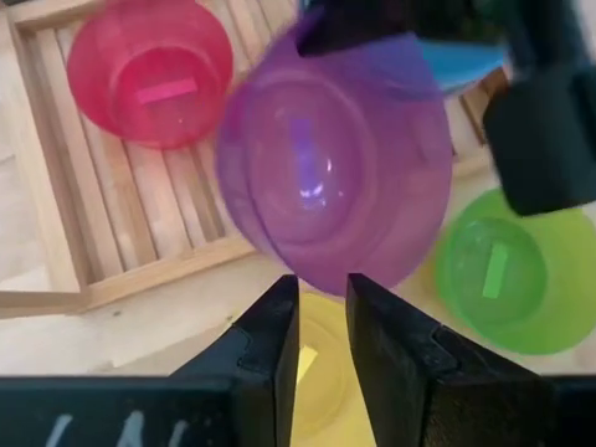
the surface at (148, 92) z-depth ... 32.8 centimeters
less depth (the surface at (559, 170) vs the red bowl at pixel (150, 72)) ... the surface at (559, 170)
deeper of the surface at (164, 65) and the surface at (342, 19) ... the surface at (164, 65)
